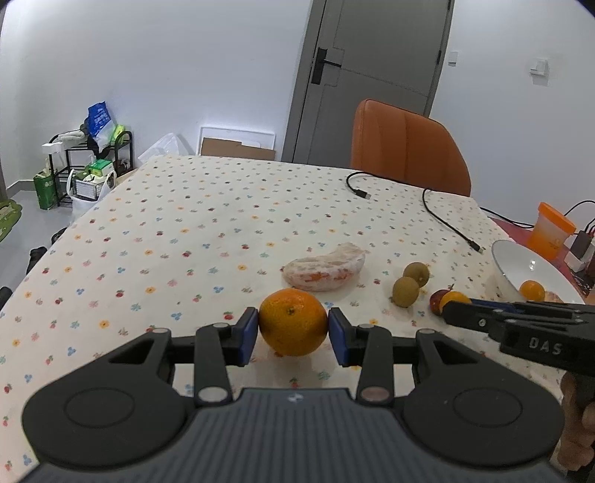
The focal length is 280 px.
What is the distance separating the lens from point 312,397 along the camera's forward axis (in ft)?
0.191

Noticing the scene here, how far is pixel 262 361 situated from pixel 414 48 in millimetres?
1888

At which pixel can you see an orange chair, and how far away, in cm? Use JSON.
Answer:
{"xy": [407, 146], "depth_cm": 68.3}

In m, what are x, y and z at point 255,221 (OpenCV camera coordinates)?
(-0.044, -0.029, 0.304)

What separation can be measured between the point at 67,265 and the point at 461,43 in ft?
6.428

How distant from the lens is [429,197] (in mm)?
515

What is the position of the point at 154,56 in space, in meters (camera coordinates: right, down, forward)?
(-0.839, -1.151, 1.206)

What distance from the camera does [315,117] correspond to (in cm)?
153.5

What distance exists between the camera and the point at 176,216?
0.286 meters

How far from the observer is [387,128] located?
61.1 centimetres

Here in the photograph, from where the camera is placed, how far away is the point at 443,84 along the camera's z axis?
4.425 ft

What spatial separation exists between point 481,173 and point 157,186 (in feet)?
4.506

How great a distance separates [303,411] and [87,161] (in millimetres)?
2072

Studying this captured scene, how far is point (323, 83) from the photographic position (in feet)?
4.653

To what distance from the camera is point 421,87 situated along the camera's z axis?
1.428m

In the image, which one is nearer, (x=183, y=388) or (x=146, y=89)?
(x=183, y=388)

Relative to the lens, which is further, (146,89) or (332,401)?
(146,89)

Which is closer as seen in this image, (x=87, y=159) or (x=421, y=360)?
(x=421, y=360)
